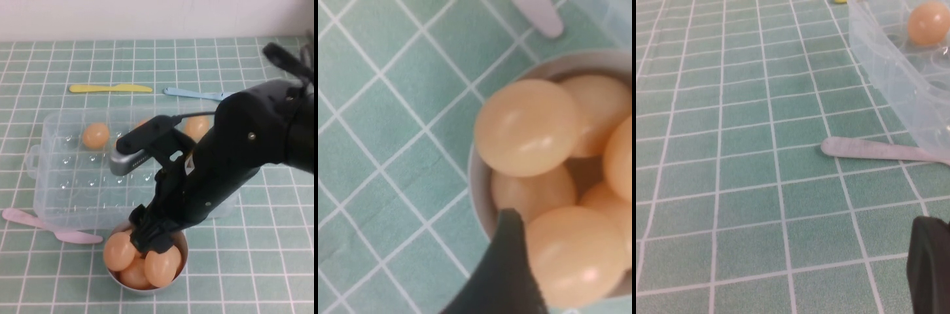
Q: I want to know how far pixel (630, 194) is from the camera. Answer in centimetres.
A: Approximately 17.6 centimeters.
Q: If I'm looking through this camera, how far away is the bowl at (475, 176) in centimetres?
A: Approximately 21.4 centimeters.
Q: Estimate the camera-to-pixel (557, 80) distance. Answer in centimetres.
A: Approximately 20.3 centimeters.
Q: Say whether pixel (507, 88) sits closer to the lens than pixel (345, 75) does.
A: Yes.
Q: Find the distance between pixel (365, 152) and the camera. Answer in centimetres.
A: Approximately 26.3 centimeters.
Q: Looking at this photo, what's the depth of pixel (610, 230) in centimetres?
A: Approximately 17.1 centimeters.
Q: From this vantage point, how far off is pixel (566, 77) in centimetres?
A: Approximately 20.3 centimeters.
